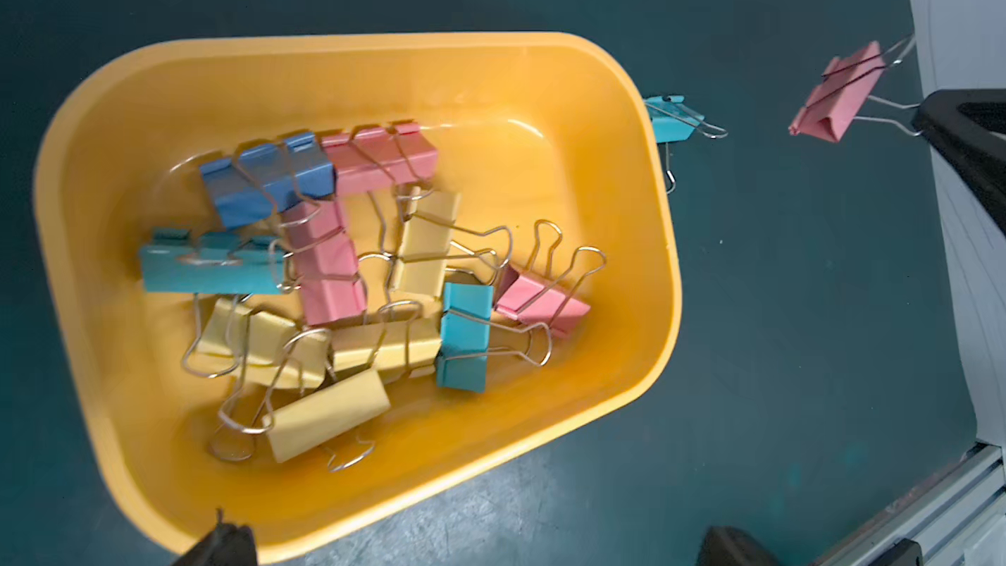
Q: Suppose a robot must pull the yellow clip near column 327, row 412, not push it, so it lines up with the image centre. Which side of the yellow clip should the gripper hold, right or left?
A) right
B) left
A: A
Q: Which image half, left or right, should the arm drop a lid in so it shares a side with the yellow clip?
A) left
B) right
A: A
